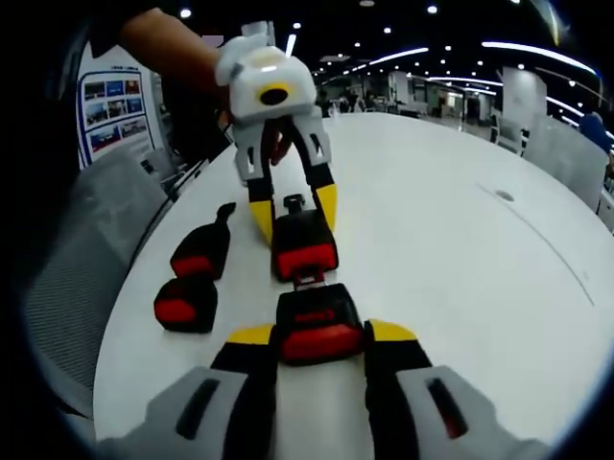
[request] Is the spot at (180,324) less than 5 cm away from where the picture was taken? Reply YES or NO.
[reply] NO
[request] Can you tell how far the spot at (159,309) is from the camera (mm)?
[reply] It's roughly 114 mm from the lens.
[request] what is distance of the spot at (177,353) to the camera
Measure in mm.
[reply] It's about 110 mm away.
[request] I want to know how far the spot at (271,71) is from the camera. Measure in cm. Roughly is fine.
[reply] I'd estimate 12 cm.
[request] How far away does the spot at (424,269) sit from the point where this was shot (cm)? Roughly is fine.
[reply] The depth is 15 cm.
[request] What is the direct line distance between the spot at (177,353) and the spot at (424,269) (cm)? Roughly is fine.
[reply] The distance is about 21 cm.
